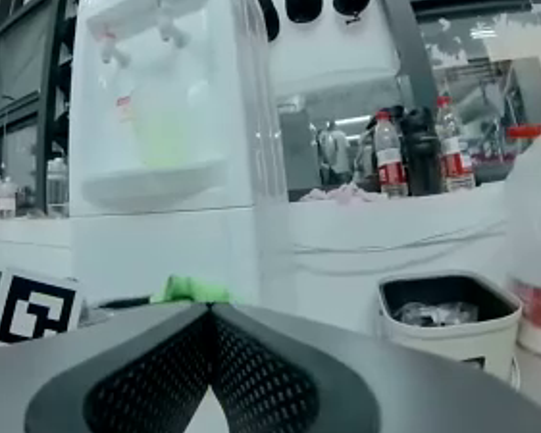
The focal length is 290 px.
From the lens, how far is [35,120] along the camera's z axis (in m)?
1.280

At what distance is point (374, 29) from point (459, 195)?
65.9 cm

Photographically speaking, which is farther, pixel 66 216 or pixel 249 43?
pixel 66 216

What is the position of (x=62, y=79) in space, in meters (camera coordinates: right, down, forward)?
(-1.080, -0.698, 1.157)

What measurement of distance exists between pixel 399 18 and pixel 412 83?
0.740 feet

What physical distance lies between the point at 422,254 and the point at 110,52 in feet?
2.214

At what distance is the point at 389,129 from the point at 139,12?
637 millimetres

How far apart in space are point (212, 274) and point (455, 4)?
3.759ft

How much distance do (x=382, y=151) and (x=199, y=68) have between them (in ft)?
1.771

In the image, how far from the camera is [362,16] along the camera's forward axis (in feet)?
2.852

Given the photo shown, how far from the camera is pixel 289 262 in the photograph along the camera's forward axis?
0.576 metres

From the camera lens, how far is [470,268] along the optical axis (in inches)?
22.12

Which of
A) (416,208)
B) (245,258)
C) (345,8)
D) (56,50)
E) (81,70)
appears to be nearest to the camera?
(245,258)

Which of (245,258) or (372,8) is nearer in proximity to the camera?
(245,258)

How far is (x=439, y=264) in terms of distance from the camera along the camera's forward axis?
1.891 feet

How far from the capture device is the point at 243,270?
0.327 metres

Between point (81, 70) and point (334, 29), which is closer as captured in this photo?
point (81, 70)

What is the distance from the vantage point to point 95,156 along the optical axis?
37.8 centimetres

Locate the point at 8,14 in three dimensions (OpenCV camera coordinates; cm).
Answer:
(-208.0, -158.9, 137.6)

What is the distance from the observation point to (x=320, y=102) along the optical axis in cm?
96.8

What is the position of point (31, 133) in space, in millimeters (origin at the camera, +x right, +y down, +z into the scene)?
(-1412, -453, 1312)

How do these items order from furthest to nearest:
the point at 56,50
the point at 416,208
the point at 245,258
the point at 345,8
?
the point at 56,50, the point at 345,8, the point at 416,208, the point at 245,258

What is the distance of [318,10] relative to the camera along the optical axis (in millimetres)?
888
